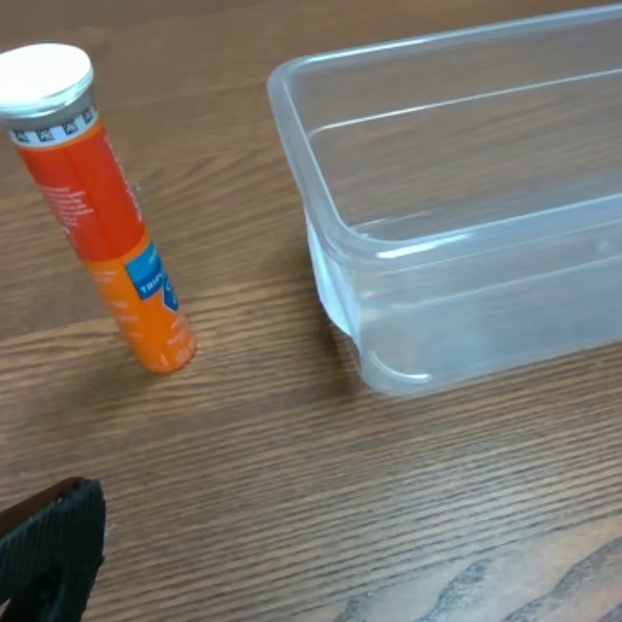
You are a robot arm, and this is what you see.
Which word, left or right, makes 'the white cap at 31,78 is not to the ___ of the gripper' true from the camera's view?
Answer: Right.
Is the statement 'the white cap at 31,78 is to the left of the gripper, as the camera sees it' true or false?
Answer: True.
